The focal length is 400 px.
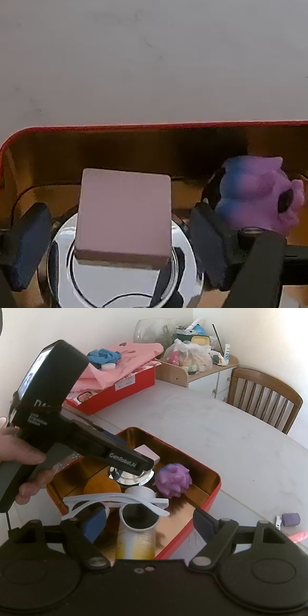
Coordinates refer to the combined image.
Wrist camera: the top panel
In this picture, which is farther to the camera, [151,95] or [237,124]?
[151,95]

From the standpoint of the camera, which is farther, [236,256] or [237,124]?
[237,124]

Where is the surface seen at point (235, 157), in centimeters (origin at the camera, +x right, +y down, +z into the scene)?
(4.0, 0.2, 19.4)

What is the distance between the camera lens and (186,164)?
210 mm

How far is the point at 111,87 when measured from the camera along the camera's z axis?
10.89 inches

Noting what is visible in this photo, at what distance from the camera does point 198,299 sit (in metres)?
0.168

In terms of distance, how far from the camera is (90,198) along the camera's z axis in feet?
0.527

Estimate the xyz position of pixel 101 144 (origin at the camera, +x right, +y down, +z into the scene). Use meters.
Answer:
(-0.024, -0.004, 0.186)

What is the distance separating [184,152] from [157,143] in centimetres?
1.7

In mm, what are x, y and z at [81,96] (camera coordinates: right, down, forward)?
(-50, -39, 268)

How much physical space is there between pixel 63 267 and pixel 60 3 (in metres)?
0.247

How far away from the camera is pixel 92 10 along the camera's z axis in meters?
0.323

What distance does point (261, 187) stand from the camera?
0.578 feet

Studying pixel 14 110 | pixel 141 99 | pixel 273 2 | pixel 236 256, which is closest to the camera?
pixel 236 256

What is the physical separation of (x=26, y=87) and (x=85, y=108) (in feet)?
0.152

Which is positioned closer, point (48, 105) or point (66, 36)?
point (48, 105)

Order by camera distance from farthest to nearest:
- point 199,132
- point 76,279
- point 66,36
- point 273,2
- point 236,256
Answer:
point 273,2, point 66,36, point 199,132, point 76,279, point 236,256

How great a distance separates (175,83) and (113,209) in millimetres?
151

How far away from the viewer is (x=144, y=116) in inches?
10.43

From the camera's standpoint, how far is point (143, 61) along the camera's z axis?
29.5 centimetres

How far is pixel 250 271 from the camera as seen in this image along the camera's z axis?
8.4 cm

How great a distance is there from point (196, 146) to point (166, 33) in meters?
0.154
